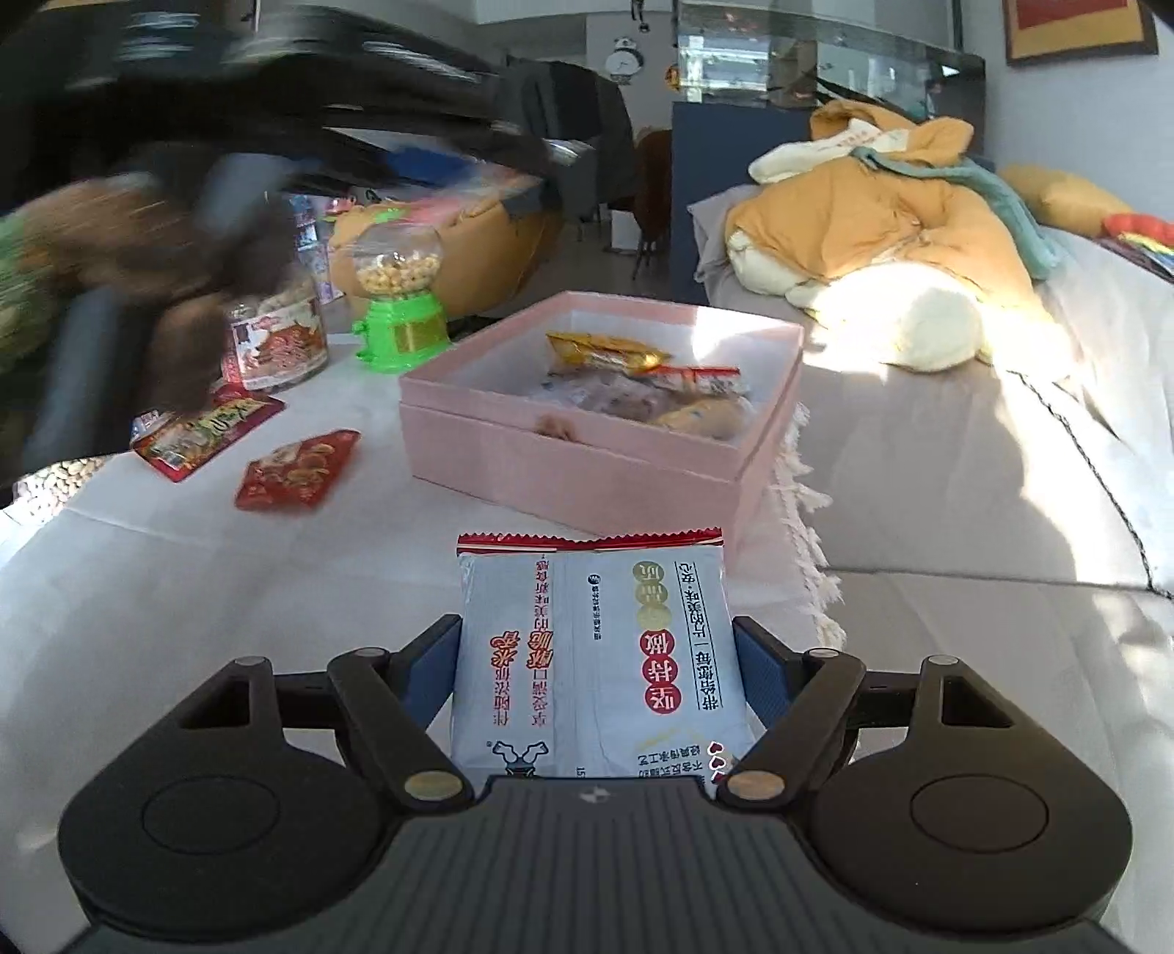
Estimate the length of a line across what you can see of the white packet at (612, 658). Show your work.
True span ~ 6.3 cm
Endpoints: (457, 662), (735, 656)
Span in the image = sqrt((735 - 457)**2 + (662 - 656)**2) = 278 px
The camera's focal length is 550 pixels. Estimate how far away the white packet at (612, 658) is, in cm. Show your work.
Depth = focal length * true span / span in the image = 550 * 6.3 / 278 = 12.5 cm
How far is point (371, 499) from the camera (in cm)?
30.8
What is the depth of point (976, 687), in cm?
7.0
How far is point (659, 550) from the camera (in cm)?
14.2
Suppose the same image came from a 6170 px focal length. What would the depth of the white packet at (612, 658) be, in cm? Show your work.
Depth = focal length * true span / span in the image = 6170 * 6.3 / 278 = 139.8 cm
